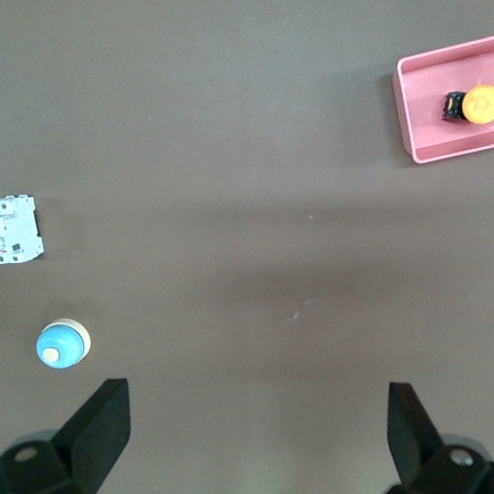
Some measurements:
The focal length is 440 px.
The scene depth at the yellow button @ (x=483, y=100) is 437 mm.
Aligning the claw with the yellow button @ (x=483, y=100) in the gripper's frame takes 204 mm right and 159 mm up.
